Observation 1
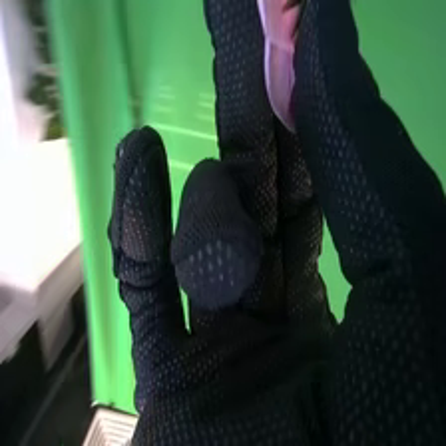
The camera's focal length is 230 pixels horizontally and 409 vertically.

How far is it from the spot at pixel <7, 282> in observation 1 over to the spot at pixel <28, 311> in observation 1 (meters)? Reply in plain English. About 0.39 meters apart.
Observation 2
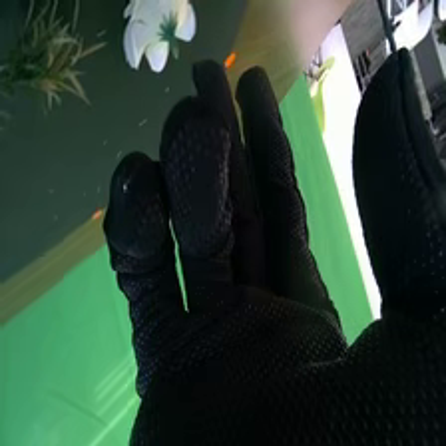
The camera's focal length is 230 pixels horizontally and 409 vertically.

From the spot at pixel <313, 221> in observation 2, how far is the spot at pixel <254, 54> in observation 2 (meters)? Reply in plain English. Close to 0.83 meters.
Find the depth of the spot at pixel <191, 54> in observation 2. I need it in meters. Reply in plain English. 0.19 meters or so.
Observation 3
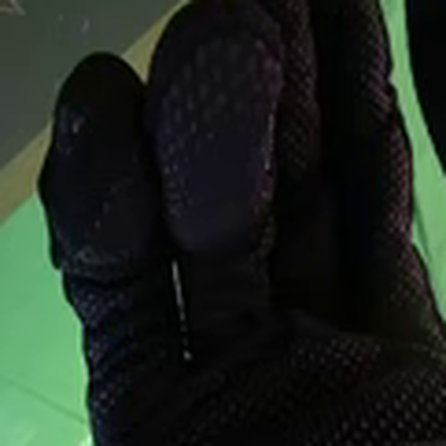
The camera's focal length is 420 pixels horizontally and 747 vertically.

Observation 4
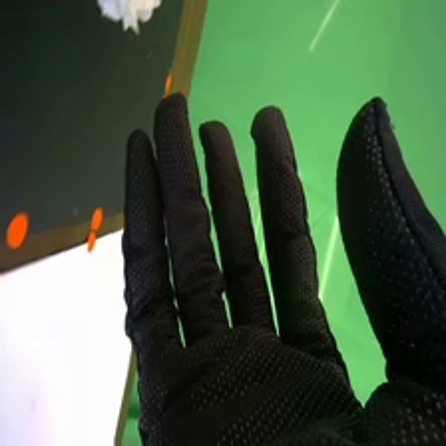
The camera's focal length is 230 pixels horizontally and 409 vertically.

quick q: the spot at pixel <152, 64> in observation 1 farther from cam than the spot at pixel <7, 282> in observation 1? No
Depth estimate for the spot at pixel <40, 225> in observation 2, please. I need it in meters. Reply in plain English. The camera is 0.22 meters from the spot at pixel <40, 225> in observation 2.
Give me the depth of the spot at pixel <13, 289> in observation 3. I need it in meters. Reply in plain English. Roughly 0.81 meters from the viewpoint.
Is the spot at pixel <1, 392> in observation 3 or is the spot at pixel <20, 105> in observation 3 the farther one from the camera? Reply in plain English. I'd go with the spot at pixel <1, 392> in observation 3.
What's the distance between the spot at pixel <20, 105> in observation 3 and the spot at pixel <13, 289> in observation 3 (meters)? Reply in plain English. Estimated: 0.63 meters.
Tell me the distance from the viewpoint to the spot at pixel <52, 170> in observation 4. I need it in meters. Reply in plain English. 0.18 meters, roughly.
